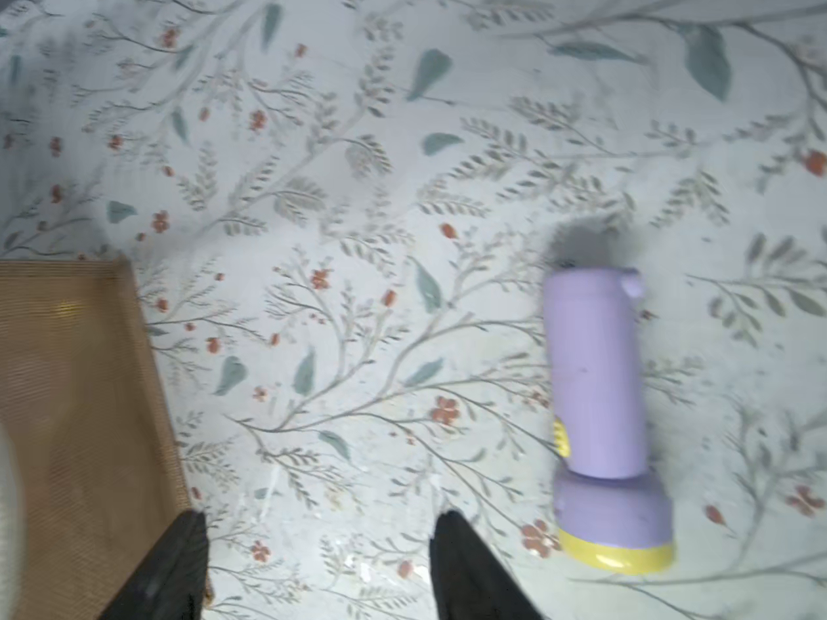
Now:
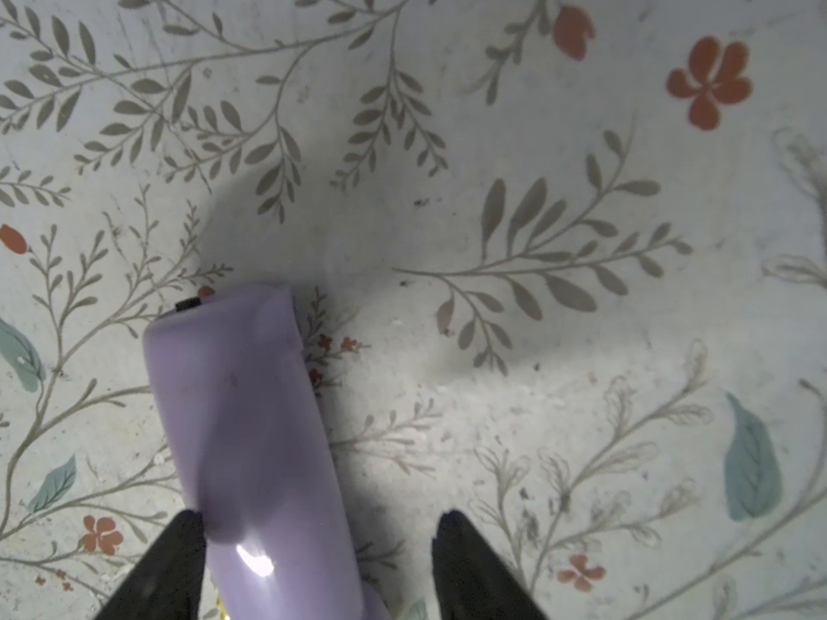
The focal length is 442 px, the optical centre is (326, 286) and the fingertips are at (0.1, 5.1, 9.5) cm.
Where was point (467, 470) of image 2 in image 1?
[720, 408]
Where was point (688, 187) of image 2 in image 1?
out of view
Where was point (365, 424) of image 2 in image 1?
[648, 365]
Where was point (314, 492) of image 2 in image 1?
[631, 372]
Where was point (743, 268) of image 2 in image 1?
out of view
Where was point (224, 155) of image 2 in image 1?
[587, 202]
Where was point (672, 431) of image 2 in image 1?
out of view
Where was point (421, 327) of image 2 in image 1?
[697, 310]
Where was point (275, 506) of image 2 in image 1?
[612, 368]
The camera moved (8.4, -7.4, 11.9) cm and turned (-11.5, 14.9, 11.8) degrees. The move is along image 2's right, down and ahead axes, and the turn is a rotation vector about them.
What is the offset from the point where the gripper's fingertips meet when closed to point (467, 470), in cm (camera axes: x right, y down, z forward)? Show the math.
Same point in image 1: (720, 408)
Lens distortion: small
With the camera's turn undone = (720, 408) rotated by (11.5, -14.9, -11.8) degrees = (550, 247)
Shift in y = 247 - 470 = -223 px
Pixels from centre = 247 - 286 = -39 px
Depth = (focal length * move down - pixels from centre * move ahead) / shift = (442 * (-7.4) - (-39) * 11.9) / (-223) = (-3270.8 - (-464.1)) / (-223) = -2806.7 / (-223) = 12.6 cm
Right of the camera: about 4.0 cm
Down from the camera: about 4.9 cm
Offset = (right, down, depth) - fingertips = (4.0, 4.9, 12.6) - (0.1, 5.1, 9.5) = (3.9, -0.2, 3.1) cm
Between the fingers? no
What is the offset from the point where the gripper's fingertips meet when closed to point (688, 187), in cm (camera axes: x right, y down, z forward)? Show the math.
Same point in image 1: out of view, so can't triangulate
Depth by eye: about 10.2 cm
Right of the camera: about 8.4 cm
Down from the camera: about -2.1 cm
Offset = (right, down, depth) - fingertips = (8.4, -2.1, 10.2) - (0.1, 5.1, 9.5) = (8.3, -7.2, 0.7) cm
Between the fingers? no
